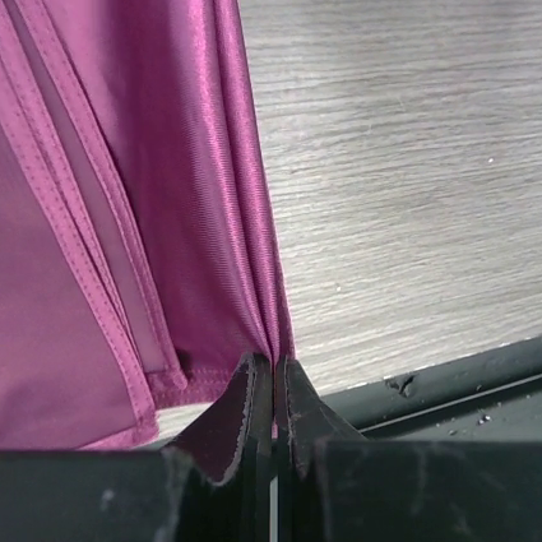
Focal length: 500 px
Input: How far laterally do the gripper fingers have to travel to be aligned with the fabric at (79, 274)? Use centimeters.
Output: 7.0 centimeters to the left
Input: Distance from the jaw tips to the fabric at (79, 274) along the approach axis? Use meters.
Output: ~0.043 meters
